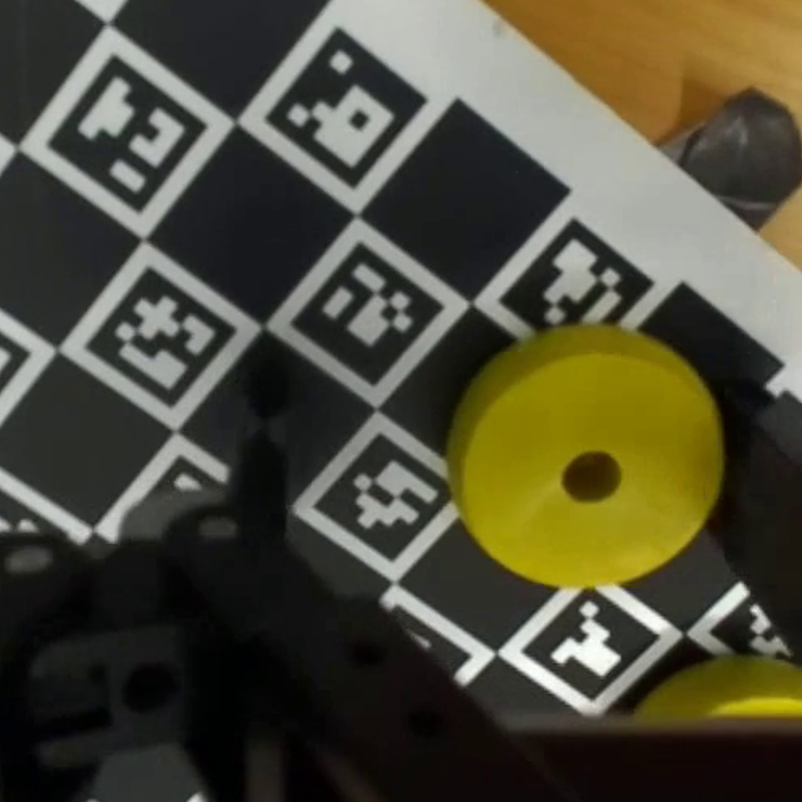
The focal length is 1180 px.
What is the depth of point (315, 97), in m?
0.151
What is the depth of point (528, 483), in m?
0.159
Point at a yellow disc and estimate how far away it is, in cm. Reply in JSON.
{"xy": [583, 430], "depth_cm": 15.6}
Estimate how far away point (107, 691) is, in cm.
11.4
